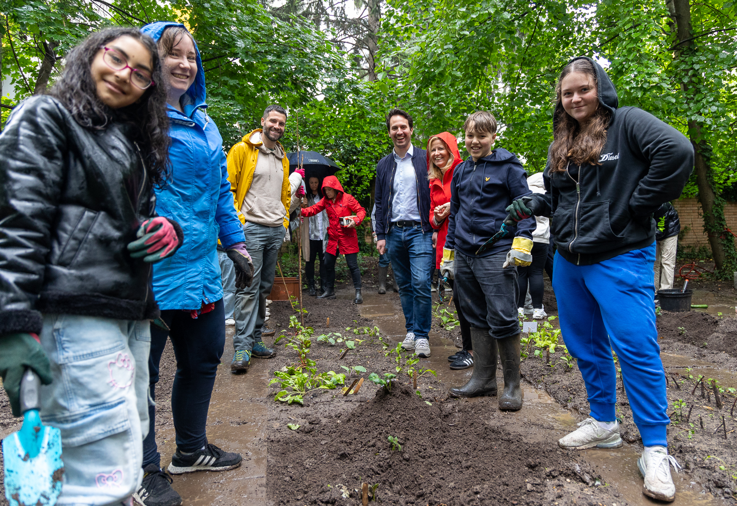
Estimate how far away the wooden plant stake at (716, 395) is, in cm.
293.2
